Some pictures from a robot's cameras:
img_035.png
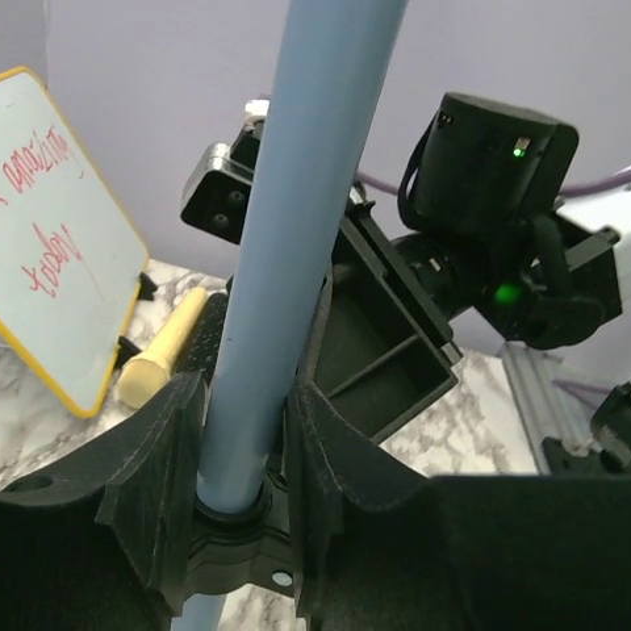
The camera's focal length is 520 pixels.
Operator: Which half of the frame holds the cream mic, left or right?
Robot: left
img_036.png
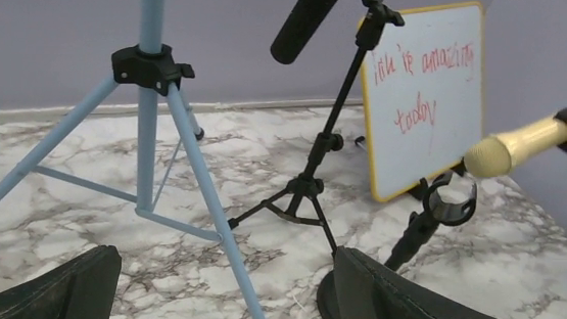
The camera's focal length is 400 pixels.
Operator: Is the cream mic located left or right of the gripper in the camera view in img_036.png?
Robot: right
